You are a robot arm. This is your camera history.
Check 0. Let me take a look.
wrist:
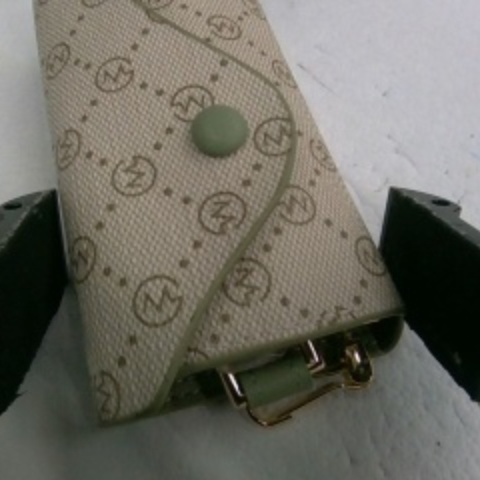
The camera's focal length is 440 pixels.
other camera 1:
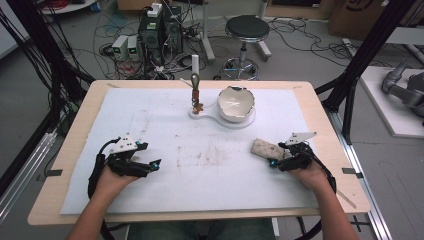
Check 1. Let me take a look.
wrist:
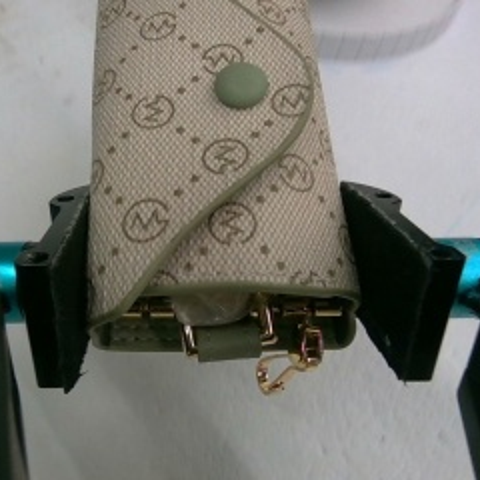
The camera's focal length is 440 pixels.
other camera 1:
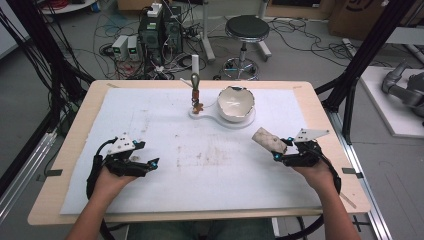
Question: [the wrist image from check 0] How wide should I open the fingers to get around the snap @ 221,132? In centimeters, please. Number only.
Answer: 1.0

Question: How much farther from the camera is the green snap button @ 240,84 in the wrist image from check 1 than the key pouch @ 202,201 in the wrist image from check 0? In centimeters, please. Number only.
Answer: 2.3

